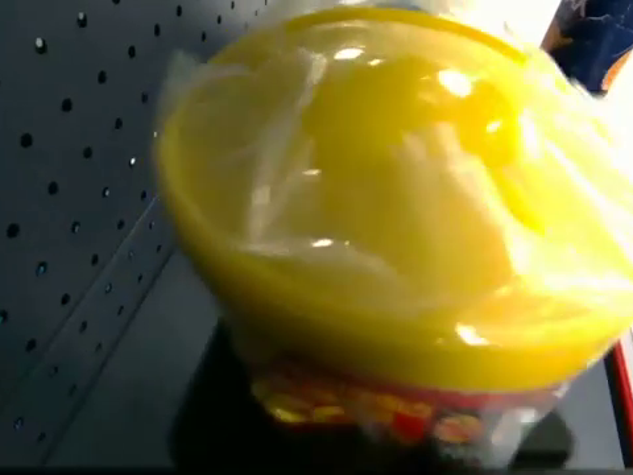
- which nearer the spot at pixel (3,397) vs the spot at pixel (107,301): the spot at pixel (3,397)
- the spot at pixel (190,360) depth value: 25.6 cm
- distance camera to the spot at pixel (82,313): 23.1 cm
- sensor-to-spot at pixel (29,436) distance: 20.7 cm
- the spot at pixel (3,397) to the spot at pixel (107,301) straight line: 7.3 cm
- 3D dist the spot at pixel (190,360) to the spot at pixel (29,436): 8.4 cm
